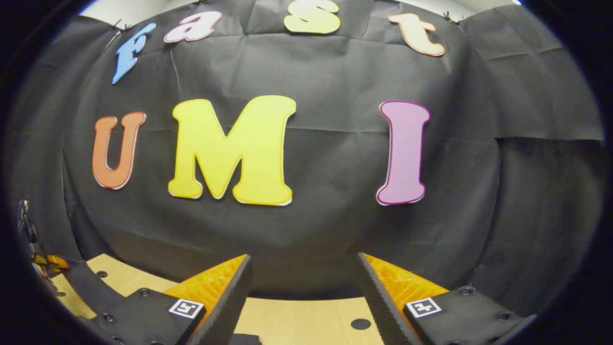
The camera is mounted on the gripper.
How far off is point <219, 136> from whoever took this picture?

52.9 centimetres.

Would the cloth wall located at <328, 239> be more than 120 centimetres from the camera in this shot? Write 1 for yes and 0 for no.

0

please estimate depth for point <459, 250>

58.5 centimetres.

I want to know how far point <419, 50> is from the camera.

54.1 centimetres.

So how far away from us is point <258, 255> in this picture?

55.6 centimetres.

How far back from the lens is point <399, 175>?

53.0 centimetres.

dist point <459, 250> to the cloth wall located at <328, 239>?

57.5 centimetres.

